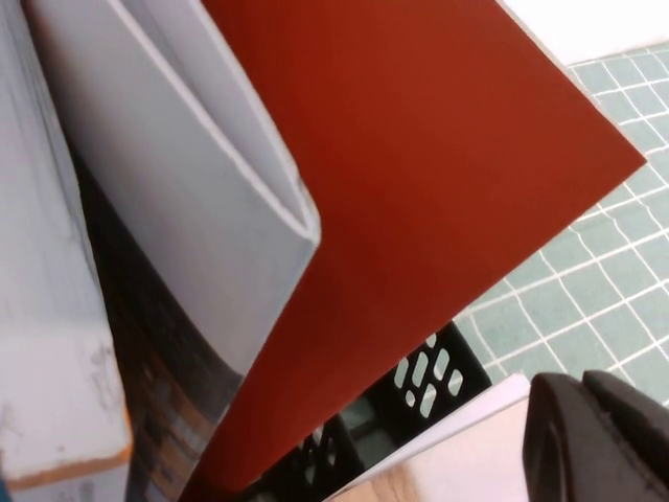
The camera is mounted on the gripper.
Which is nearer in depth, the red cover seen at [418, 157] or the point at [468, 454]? Going with the red cover seen at [418, 157].
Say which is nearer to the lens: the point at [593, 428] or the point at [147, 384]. The point at [593, 428].
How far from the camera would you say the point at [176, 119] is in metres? Roughly 0.109 m.
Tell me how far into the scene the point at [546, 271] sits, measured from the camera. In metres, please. 0.524 m or so.
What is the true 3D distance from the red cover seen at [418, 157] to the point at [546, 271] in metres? I get 0.374 m.
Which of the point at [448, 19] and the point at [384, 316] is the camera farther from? The point at [384, 316] is the more distant one.
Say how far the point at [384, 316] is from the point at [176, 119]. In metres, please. Around 0.114 m, point to point.
